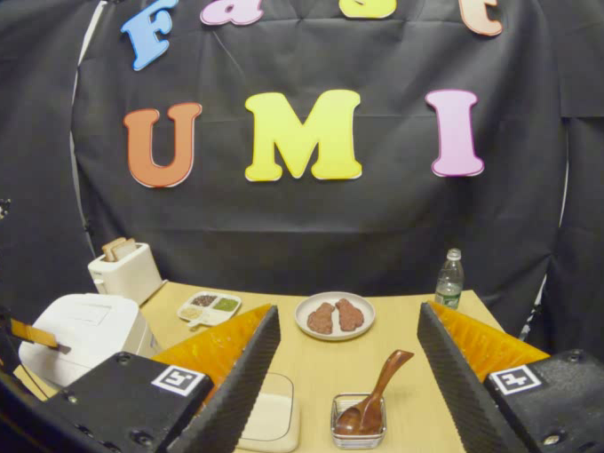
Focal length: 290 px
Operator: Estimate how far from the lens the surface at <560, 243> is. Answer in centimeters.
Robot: About 70.3 cm
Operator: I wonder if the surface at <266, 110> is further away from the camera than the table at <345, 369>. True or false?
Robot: True
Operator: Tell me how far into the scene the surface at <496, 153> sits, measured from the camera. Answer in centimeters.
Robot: About 73.2 cm
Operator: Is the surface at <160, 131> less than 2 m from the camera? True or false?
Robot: True
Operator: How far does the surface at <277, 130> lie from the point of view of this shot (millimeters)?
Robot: About 838 mm
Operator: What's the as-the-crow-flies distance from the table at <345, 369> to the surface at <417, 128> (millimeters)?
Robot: About 767 mm
